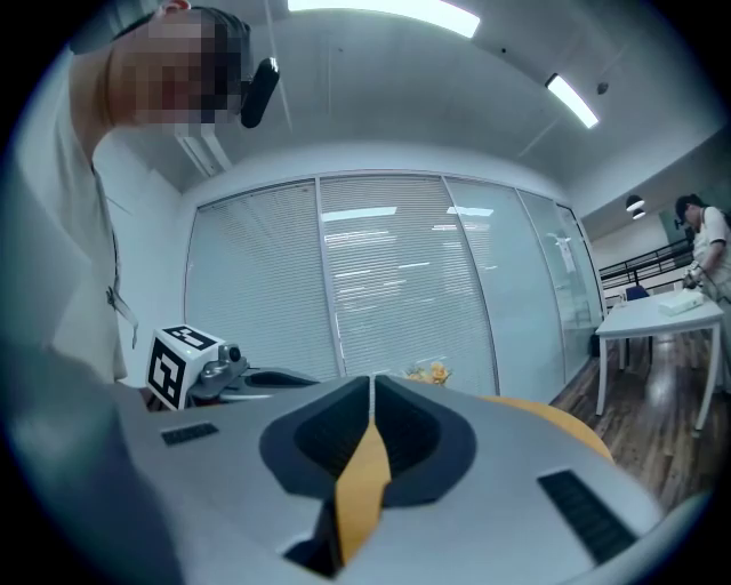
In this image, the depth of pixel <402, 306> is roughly 106.9 cm.
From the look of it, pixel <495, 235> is 128.8 cm from the camera.
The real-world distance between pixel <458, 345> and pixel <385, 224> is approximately 98.0 cm.
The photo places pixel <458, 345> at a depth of 106.6 cm.
